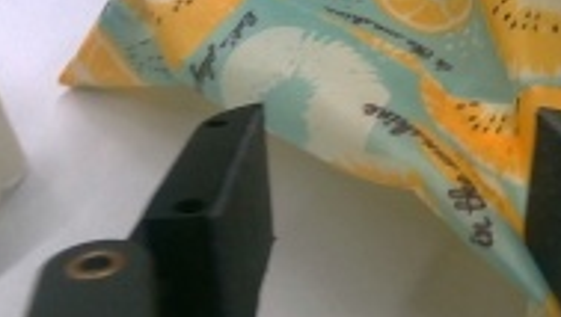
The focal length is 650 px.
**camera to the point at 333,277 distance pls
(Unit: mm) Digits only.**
195

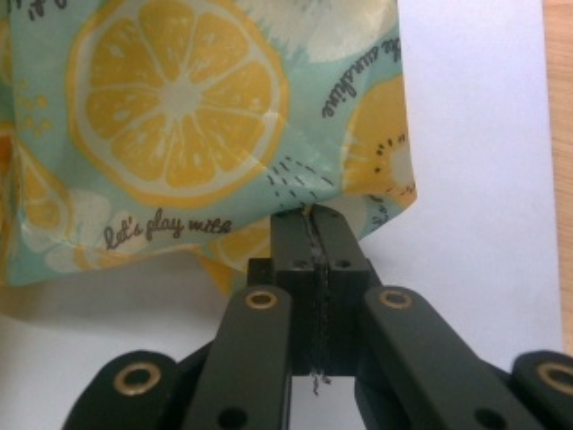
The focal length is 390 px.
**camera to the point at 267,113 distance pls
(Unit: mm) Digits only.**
114

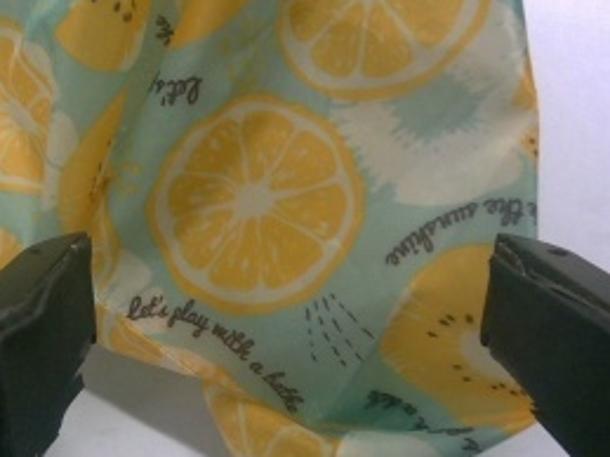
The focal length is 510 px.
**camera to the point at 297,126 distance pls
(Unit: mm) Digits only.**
125

